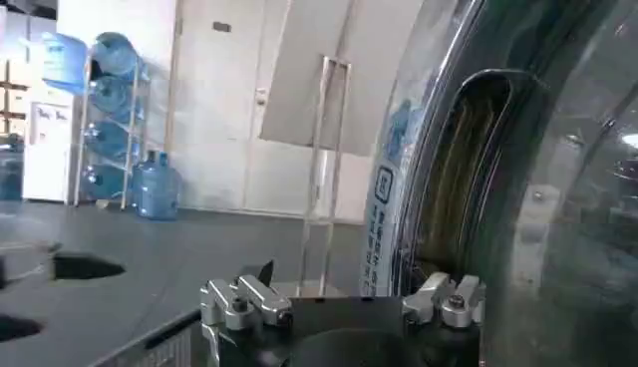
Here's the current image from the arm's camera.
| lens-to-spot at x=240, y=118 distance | 350 centimeters |
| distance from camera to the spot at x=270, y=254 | 217 centimeters |
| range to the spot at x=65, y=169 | 270 centimeters |
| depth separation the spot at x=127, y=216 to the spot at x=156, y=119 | 61 centimeters |
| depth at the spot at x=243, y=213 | 357 centimeters |
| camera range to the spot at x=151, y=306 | 126 centimeters |
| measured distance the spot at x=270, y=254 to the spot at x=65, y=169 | 196 centimeters |
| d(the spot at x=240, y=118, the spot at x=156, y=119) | 84 centimeters |
